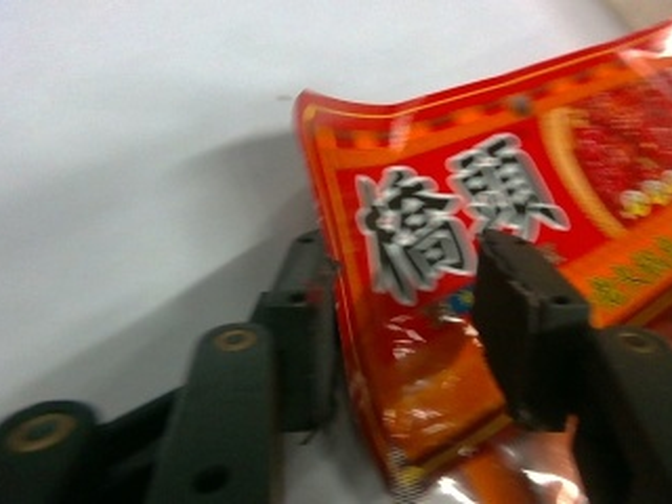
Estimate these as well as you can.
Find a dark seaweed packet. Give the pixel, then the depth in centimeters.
No dark seaweed packet in this image.
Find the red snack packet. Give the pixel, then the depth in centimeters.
(551, 166), 13.1 cm
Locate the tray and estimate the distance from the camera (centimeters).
Not in this picture.
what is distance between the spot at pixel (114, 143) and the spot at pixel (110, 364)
5.2 cm.
